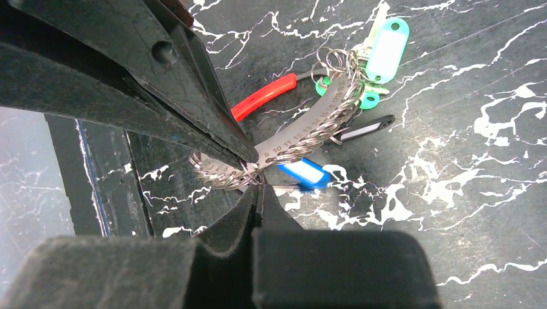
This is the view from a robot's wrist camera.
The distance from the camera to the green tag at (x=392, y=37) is 20.7 cm.
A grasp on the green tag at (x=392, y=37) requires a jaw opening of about 2.2 cm.
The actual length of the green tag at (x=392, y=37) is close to 4.9 cm.
